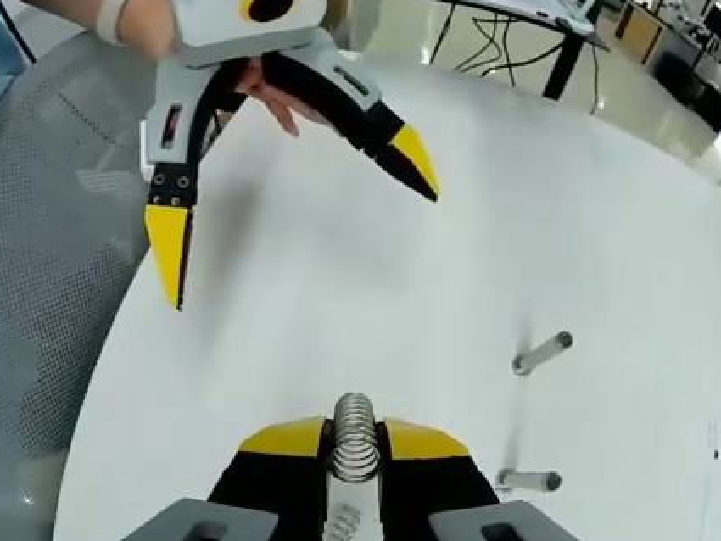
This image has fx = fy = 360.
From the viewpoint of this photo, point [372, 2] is 204.7 centimeters away.
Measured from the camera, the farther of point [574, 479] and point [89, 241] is point [89, 241].
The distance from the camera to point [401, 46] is 201.7 centimeters.
